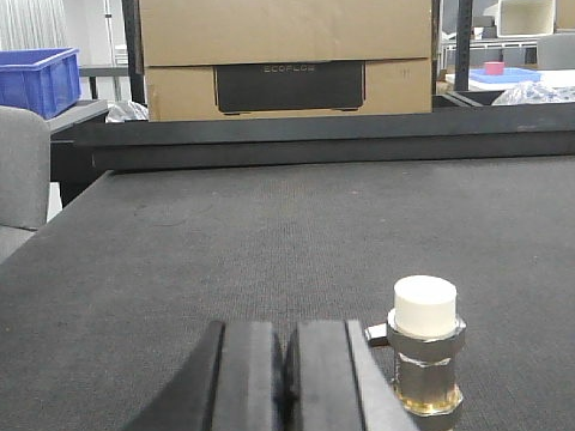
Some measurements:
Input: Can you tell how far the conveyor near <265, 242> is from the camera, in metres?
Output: 0.628 m
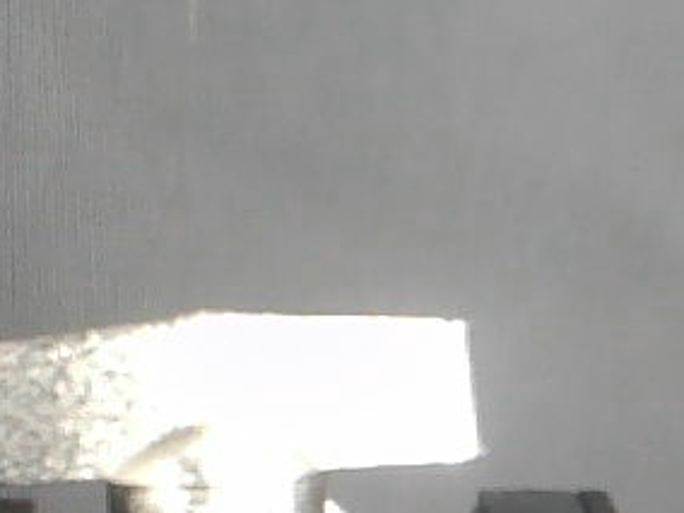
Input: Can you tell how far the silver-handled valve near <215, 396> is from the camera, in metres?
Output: 0.103 m
